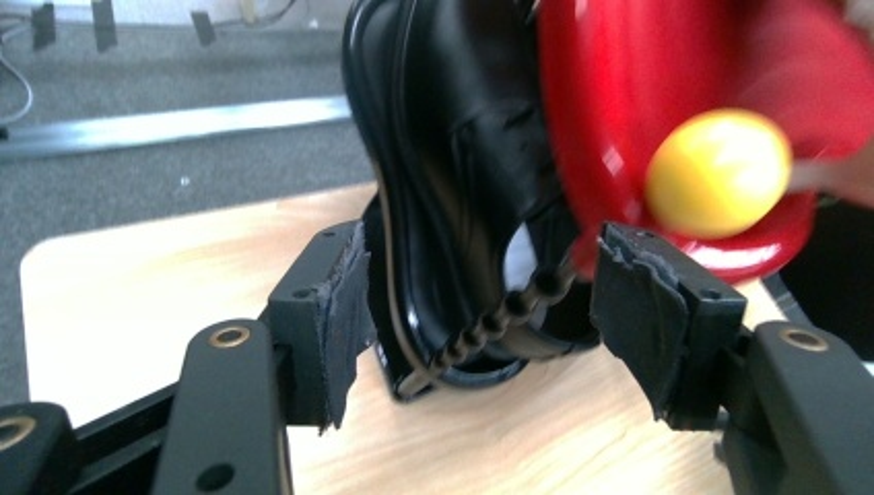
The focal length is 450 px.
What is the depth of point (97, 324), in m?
0.358
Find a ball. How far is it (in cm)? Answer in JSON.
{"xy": [718, 174], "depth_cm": 11.1}
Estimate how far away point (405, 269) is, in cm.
30.4
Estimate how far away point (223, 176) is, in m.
1.167
